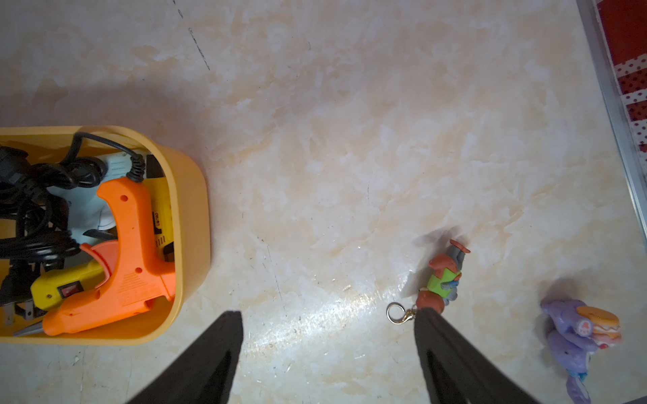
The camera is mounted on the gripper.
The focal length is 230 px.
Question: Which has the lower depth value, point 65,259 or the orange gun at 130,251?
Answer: orange gun at 130,251

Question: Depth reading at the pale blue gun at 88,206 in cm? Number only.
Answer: 21.9

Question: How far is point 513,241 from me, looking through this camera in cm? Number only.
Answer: 23.7

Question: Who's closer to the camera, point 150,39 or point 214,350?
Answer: point 214,350

